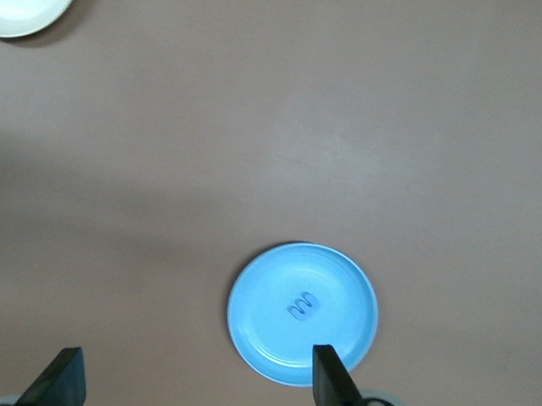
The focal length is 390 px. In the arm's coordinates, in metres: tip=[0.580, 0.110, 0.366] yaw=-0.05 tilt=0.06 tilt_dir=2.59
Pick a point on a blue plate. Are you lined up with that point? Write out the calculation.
Blue plate: pixel (301, 296)
Going straight down, the gripper lands at: (230, 230)
Offset right in the picture ≈ 0.098 m
Offset up in the picture ≈ -0.090 m
Picture right, in the arm's axes = (cos(yaw), sin(yaw)) = (cos(-0.05), sin(-0.05)) = (0.999, -0.050)
Picture up, in the arm's axes = (-sin(yaw), cos(yaw)) = (0.050, 0.999)
Move = offset right * picture right + offset up * picture up = 0.098 * (0.999, -0.050) + (-0.090) * (0.050, 0.999) = (0.093, -0.095) m
Target = tip + move = (0.580, 0.110) + (0.093, -0.095) = (0.673, 0.015) m
Distance to move = sqrt(0.093^2 + (-0.095)^2) = 0.133 m
Lined up (within 0.02 m)? 0.133 >= 0.02, so no
